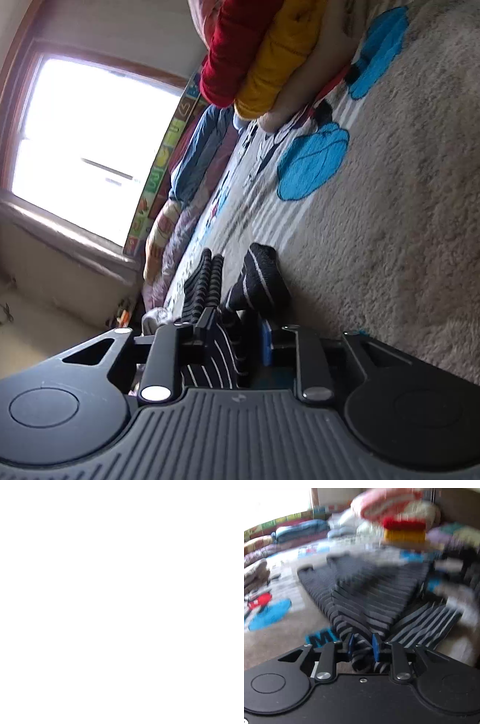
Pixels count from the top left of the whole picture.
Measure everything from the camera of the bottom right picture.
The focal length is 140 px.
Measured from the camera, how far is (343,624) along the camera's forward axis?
0.542 ft

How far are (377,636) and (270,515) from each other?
1916 mm

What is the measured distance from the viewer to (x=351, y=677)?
61mm

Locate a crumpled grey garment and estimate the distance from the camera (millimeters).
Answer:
(248, 580), 365 millimeters

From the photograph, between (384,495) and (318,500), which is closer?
(384,495)

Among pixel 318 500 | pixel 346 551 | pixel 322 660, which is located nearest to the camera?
pixel 322 660

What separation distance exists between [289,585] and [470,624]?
42.0cm

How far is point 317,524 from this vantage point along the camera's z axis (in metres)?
1.12

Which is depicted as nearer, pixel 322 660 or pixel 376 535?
pixel 322 660

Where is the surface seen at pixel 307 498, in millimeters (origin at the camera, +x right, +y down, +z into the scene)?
(-727, -1422, 1265)

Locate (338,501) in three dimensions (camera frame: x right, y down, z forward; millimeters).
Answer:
(-324, -1445, 1433)

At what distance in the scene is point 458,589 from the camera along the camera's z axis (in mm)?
247

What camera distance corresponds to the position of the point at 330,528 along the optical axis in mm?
1183

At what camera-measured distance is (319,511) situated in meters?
1.36

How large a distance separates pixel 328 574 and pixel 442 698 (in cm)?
32.5

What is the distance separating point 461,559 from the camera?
8.25 inches

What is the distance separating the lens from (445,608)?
0.607 ft

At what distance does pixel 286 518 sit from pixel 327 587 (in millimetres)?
1599

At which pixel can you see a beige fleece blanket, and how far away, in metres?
[272,651], 0.156 metres
